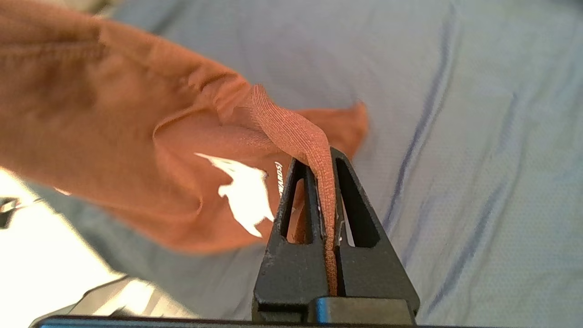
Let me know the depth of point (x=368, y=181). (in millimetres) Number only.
450

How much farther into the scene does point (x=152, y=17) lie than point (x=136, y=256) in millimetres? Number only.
81

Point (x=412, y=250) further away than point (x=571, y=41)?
No

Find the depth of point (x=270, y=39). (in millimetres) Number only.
550

